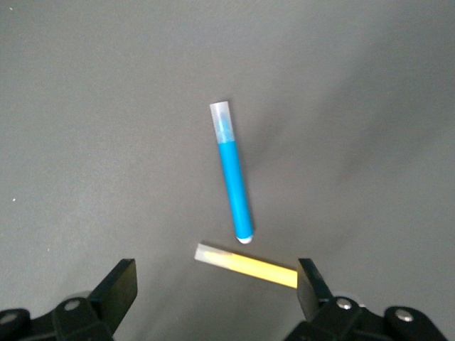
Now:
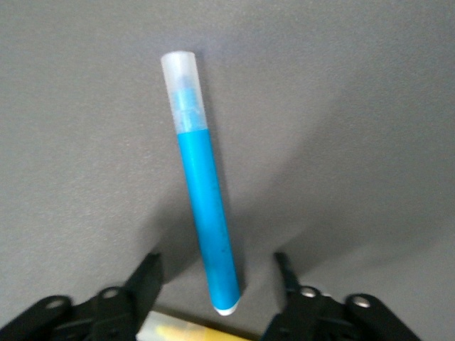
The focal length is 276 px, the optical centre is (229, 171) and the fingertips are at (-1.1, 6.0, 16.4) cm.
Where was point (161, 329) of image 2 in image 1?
[208, 254]
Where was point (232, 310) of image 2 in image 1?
[248, 240]
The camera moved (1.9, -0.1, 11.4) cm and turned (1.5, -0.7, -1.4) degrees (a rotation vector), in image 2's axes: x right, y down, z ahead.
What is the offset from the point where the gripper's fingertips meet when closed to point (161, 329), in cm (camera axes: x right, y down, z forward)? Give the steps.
Same point in image 1: (208, 254)
Lens distortion: small
Corrected for the turn = (208, 254) rotated by (-1.5, 0.7, 1.4) degrees = (209, 261)
Parallax in y = 261 − 329 = -68 px
Pixels from centre = 261 − 171 = 90 px
Depth = (focal length × move down − pixels from centre × move ahead) / parallax = (276 × (-0.1) − 90 × 11.4) / (-68) = (-27.6 − 1026) / (-68) = -1053.6 / (-68) = 15.5 cm
Right of the camera ≈ -3.9 cm
Down from the camera ≈ 9.0 cm
Offset = (right, down, depth) − fingertips = (-3.9, 9.0, 15.5) − (-1.1, 6.0, 16.4) = (-2.8, 3.0, -0.9) cm
Between the fingers? no
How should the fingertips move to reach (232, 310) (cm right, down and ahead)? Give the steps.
Same point in image 1: (248, 240)
Lens distortion: small
Corrected for the turn = (248, 240) rotated by (-1.5, 0.7, 1.4) degrees = (250, 248)
Parallax in y = 248 − 310 = -62 px
Pixels from centre = 248 − 171 = 77 px
Depth = (focal length × move down − pixels from centre × move ahead) / parallax = (276 × (-0.1) − 77 × 11.4) / (-62) = (-27.6 − 877.8) / (-62) = -905.4 / (-62) = 14.6 cm
Right of the camera = (x − centre x) × depth / focal length = (232 − 229) × 14.6 / 276 = 0.2 cm
Down from the camera = (y − centre y) × depth / focal length = (310 − 171) × 14.6 / 276 = 7.4 cm
Offset = (right, down, depth) − fingertips = (0.2, 7.4, 14.6) − (-1.1, 6.0, 16.4) = (1.3, 1.4, -1.8) cm
Between the fingers? maybe
